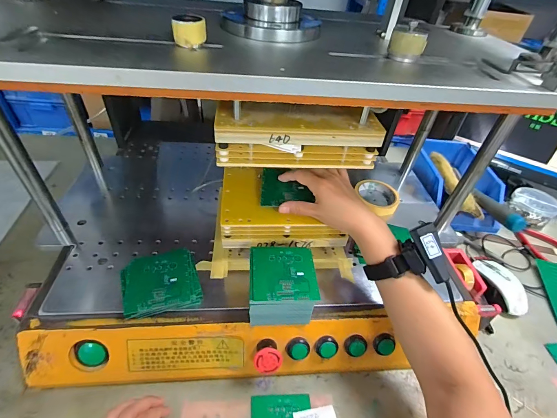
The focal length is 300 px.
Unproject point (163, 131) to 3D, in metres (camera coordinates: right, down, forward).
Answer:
(-0.338, -0.227, 0.881)

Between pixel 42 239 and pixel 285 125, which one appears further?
pixel 42 239

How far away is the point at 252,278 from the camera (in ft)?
1.265

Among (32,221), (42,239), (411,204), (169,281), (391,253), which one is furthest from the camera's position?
(411,204)

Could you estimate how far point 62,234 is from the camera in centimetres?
49.9

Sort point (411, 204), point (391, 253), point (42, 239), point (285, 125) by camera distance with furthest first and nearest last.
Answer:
1. point (411, 204)
2. point (42, 239)
3. point (391, 253)
4. point (285, 125)

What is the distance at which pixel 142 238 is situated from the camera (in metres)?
0.503

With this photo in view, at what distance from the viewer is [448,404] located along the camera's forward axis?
1.041 feet

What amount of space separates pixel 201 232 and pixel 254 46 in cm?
30.7

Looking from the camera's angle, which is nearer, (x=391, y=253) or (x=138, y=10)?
(x=391, y=253)

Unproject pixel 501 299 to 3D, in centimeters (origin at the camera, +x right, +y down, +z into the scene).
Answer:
(40.8, 16.4, 54.9)

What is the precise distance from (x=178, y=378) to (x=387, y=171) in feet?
2.010

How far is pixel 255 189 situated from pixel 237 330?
0.704 feet

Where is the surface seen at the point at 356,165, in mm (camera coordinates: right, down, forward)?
(99, -55, 382)

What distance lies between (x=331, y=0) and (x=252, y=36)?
1620 mm

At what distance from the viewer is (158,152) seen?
69.2cm

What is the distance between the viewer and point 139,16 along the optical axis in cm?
49.1

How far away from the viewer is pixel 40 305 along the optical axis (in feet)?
1.320

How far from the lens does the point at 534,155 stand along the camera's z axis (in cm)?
75.3

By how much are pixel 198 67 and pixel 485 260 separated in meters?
0.641

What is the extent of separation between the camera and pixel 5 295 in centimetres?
49.0

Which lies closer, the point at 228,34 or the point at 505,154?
the point at 228,34

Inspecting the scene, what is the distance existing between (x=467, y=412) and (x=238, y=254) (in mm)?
344
